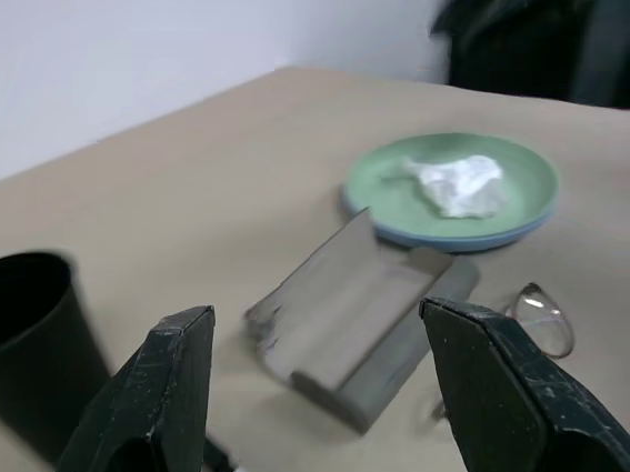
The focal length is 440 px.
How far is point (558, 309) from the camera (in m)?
0.30
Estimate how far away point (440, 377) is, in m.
0.10
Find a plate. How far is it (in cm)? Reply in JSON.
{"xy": [379, 186], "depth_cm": 43.8}
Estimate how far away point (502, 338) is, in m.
0.07
